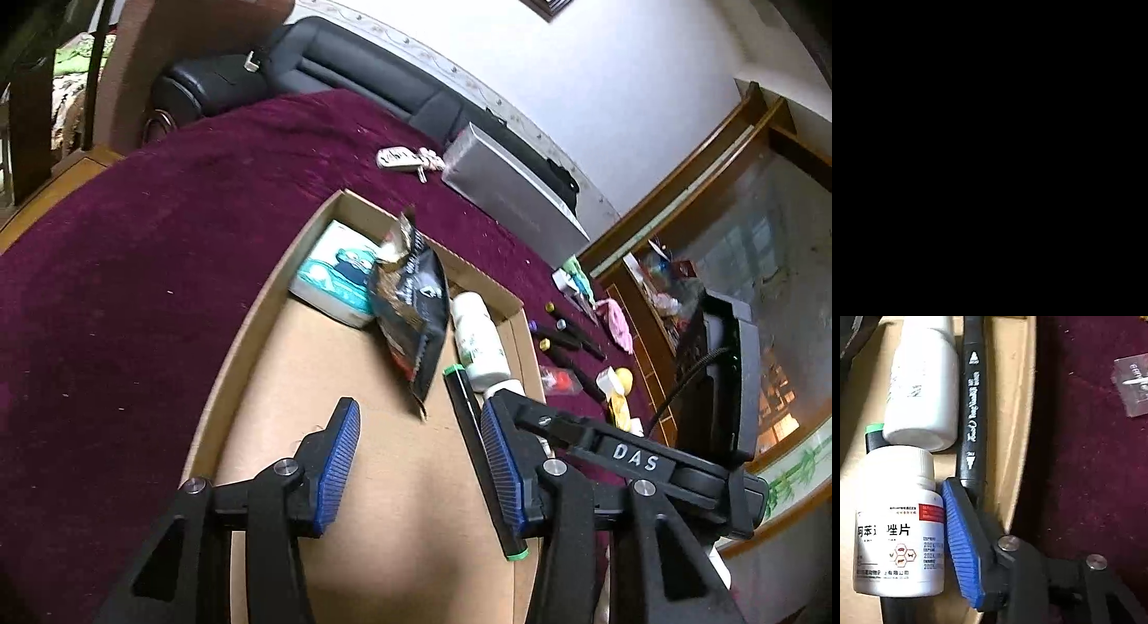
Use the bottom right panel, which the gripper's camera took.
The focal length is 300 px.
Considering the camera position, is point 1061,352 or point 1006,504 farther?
point 1061,352

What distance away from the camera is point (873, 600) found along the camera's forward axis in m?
0.129

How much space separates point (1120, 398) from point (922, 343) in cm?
10.9

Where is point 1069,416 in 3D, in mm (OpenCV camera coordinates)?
(40, -25, 153)

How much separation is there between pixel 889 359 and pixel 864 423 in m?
0.045

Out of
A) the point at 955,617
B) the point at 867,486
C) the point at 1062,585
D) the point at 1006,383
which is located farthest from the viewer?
the point at 1006,383

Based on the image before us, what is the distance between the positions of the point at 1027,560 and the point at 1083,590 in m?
0.019

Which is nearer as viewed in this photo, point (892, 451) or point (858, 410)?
point (892, 451)

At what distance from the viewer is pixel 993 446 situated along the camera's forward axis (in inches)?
5.85

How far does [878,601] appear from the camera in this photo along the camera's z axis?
0.424 ft

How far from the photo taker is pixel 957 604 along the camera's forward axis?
0.427ft

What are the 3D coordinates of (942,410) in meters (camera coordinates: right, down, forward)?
(-0.021, -0.025, 0.123)

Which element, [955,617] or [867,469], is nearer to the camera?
[867,469]

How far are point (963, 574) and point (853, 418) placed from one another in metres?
0.116

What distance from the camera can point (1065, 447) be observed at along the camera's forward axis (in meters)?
0.149

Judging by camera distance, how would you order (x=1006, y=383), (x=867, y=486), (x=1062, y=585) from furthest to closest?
(x=1006, y=383) → (x=867, y=486) → (x=1062, y=585)

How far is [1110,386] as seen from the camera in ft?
0.511

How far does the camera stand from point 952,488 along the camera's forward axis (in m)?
0.113

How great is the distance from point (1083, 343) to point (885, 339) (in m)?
0.125

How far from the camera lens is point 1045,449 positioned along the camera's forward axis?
0.149 meters

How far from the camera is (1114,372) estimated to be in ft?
0.506

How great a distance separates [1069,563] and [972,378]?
0.314 feet

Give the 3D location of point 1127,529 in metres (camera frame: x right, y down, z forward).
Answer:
(0.067, 0.030, 0.137)
